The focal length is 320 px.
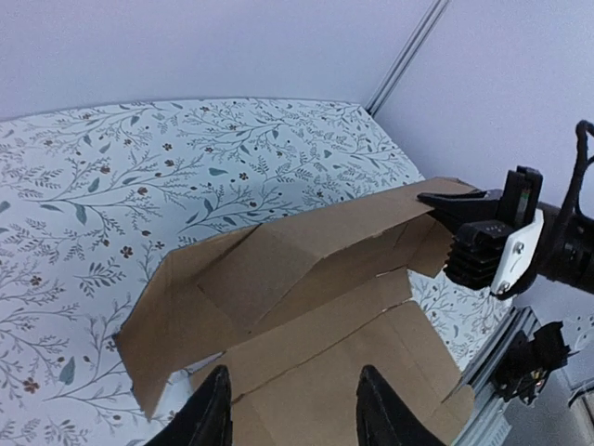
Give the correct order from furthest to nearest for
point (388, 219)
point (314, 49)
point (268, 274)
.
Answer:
1. point (314, 49)
2. point (388, 219)
3. point (268, 274)

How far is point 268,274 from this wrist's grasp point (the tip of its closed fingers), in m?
0.09

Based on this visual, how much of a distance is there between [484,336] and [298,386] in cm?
41.5

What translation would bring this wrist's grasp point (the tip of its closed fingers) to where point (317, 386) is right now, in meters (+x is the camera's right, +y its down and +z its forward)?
(0.028, 0.150, 0.254)

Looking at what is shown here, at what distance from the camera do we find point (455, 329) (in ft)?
1.65

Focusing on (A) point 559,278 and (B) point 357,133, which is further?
(B) point 357,133

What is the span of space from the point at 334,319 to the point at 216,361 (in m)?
0.17

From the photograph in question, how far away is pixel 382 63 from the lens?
79.6 centimetres

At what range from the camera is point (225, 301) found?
179 millimetres

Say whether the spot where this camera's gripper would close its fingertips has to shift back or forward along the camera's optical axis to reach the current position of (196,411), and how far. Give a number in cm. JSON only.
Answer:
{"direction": "back", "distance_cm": 2.7}

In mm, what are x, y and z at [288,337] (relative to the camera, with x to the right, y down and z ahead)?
(-7, 144, 364)

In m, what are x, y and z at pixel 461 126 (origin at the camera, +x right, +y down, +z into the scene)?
(0.438, -0.239, 0.726)

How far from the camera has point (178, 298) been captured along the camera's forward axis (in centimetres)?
19.7

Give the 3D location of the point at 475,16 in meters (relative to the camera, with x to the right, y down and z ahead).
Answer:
(0.466, -0.518, 0.606)

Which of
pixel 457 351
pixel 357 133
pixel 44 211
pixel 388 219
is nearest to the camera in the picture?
pixel 388 219

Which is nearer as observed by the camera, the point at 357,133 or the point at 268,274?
the point at 268,274

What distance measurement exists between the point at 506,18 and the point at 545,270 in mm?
717

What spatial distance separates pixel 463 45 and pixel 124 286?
894 mm

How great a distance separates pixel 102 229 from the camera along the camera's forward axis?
0.37 metres

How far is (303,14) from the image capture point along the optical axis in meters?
0.56

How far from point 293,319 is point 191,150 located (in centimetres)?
32.9

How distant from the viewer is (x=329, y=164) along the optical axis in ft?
2.11

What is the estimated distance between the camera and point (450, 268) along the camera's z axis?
0.16m

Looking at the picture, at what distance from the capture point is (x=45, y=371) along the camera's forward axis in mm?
240

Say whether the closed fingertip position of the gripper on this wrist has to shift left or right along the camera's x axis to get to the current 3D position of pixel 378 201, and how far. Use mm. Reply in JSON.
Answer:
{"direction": "right", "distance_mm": 67}

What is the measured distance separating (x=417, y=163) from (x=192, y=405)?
903 mm

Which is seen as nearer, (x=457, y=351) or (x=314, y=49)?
(x=457, y=351)
